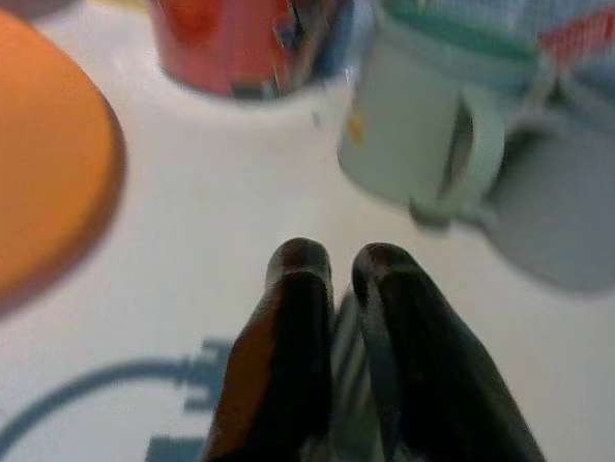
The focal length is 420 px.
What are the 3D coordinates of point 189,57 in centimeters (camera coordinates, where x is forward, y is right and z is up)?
(23.6, -6.7, 9.8)

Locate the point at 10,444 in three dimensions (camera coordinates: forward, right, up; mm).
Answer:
(110, -77, -56)

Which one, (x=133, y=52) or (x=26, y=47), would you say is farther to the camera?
(x=133, y=52)

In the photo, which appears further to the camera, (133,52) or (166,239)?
(133,52)

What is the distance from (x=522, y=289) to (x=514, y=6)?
5.47 inches

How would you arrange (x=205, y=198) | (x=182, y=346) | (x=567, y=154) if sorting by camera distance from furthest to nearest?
(x=205, y=198) > (x=567, y=154) > (x=182, y=346)

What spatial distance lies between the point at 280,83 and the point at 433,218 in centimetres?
12.5

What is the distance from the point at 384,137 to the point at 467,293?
0.080 metres

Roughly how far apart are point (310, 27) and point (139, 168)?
126 millimetres

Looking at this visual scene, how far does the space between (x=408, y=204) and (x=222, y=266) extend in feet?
0.318

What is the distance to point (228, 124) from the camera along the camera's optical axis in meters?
0.245

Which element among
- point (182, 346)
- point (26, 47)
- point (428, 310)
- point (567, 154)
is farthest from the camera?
point (26, 47)

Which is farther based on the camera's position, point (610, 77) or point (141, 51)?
point (141, 51)

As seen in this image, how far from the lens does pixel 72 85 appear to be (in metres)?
0.215

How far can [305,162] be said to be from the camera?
0.766ft

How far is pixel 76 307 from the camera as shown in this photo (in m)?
0.140

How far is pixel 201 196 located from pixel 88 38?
7.05 inches

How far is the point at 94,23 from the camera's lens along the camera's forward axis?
0.305 m

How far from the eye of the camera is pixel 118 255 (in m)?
0.159

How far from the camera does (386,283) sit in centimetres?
8.1

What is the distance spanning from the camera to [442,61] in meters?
0.158

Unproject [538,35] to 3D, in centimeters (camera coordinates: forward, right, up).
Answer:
(21.0, 11.7, 9.9)

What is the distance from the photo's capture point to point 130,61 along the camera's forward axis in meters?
0.275
